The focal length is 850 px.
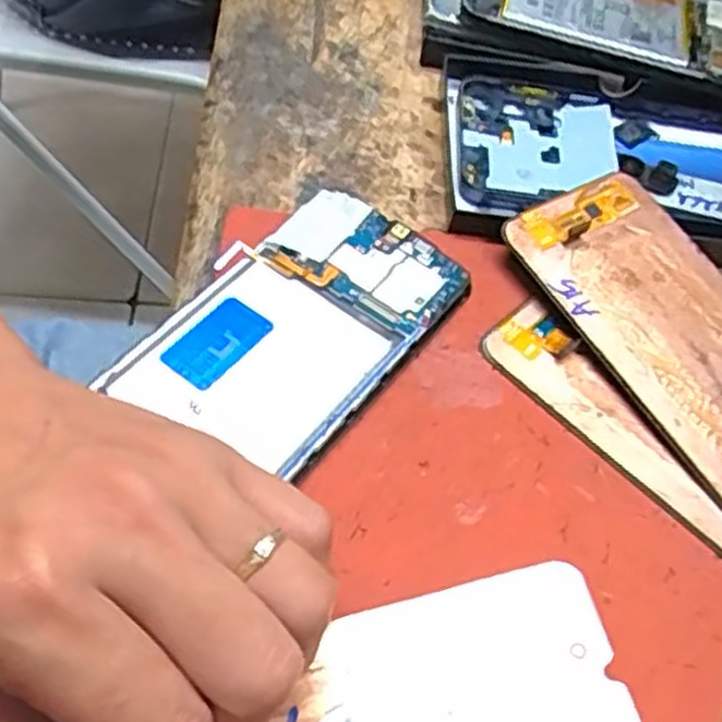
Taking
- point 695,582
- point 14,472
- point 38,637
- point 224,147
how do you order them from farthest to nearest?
point 224,147 > point 695,582 > point 14,472 > point 38,637

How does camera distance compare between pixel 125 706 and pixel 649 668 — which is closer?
pixel 125 706

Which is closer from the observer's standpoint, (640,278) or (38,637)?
(38,637)

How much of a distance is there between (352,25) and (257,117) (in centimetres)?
8.3

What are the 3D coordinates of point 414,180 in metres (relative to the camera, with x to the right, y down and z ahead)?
(0.024, -0.077, 0.372)

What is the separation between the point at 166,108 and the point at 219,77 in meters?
1.033

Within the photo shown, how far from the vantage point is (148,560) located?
0.614ft

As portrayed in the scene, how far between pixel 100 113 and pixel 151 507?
1.292m

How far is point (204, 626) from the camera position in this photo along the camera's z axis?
188mm

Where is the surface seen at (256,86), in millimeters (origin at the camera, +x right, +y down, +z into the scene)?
(-46, -121, 389)

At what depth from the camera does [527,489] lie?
28.6 centimetres

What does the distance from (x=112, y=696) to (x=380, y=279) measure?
18.7 centimetres

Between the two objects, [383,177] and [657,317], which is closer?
[657,317]

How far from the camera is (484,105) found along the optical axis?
397 mm

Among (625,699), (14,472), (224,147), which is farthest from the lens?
(224,147)

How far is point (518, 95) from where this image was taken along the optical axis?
0.400m

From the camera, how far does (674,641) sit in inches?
10.20

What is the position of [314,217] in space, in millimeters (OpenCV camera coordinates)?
(-17, -55, 334)

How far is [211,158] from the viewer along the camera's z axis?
1.193 feet

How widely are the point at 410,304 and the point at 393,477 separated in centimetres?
6.9

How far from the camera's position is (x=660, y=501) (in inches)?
11.30

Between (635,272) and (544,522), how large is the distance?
0.113m

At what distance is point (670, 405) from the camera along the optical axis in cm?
30.1
